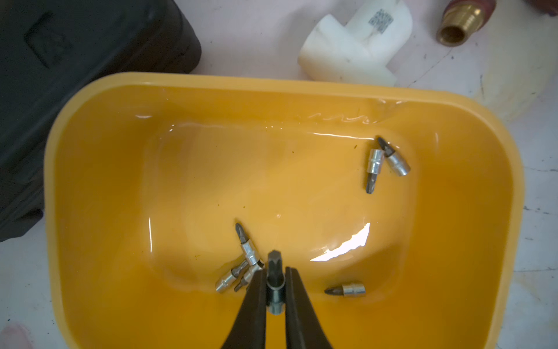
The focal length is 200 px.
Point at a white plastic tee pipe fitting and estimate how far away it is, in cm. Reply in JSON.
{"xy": [347, 53], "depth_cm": 12.0}
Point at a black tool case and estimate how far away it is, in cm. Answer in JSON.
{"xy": [68, 41], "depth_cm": 9.6}
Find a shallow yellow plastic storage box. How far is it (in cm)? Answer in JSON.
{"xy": [177, 155], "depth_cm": 15.9}
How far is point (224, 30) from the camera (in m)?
0.153
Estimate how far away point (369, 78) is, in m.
0.125
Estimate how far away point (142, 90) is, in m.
0.099
